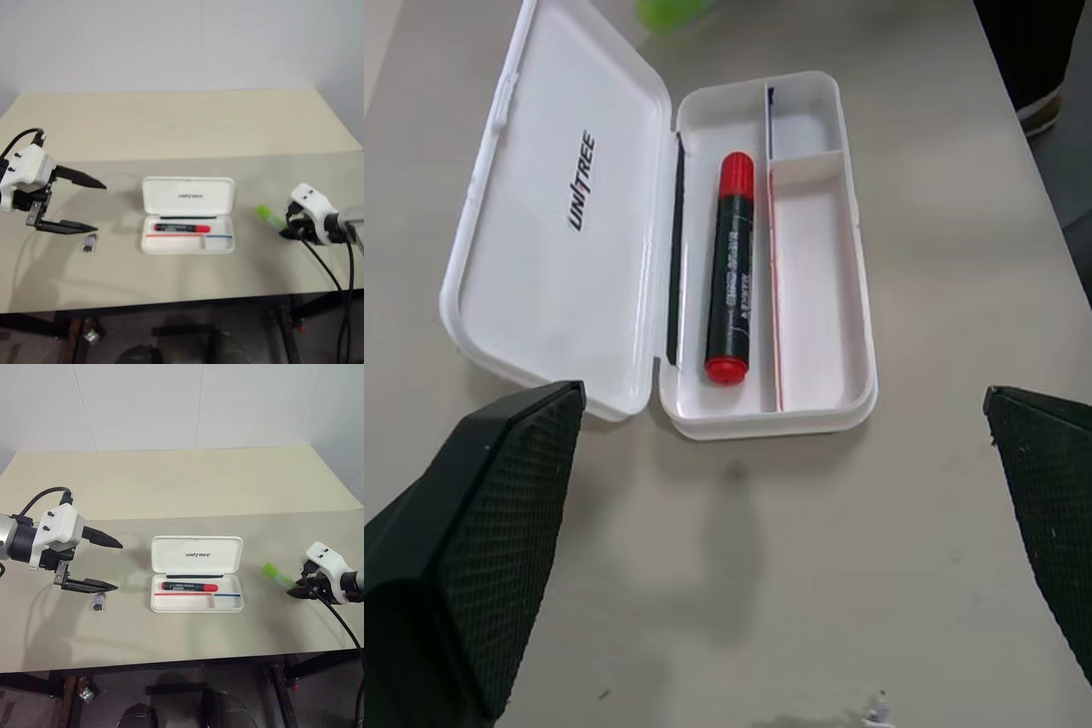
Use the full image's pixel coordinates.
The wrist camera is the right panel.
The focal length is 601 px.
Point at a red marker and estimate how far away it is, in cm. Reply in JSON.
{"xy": [732, 266], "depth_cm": 26.4}
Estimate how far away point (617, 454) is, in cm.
26.2
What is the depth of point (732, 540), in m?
0.232
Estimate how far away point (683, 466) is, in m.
0.251
